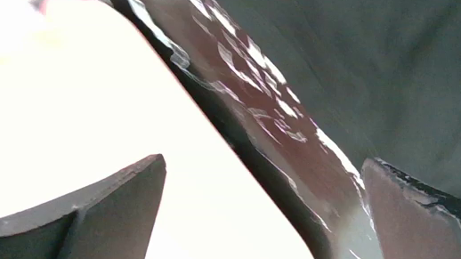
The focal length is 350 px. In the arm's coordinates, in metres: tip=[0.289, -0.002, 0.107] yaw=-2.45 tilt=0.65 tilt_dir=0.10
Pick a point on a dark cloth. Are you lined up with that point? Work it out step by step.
Dark cloth: pixel (400, 14)
Spot straight below the gripper: (350, 82)
Error right in the picture ≈ 0.023 m
Error up in the picture ≈ 0.047 m
Picture right, in the arm's axes = (cos(yaw), sin(yaw)) = (cos(-2.45), sin(-2.45)) = (-0.770, -0.638)
Picture up, in the arm's axes = (-sin(yaw), cos(yaw)) = (0.638, -0.770)
Move = error right * picture right + error up * picture up = 0.023 * (-0.770, -0.638) + 0.047 * (0.638, -0.770) = (0.012, -0.051) m
Goal = tip + move = (0.289, -0.002) + (0.012, -0.051) = (0.301, -0.053) m
Distance to move = sqrt(0.012^2 + (-0.051)^2) = 0.052 m
Lined up (within 0.02 m)? 0.052 >= 0.02, so no
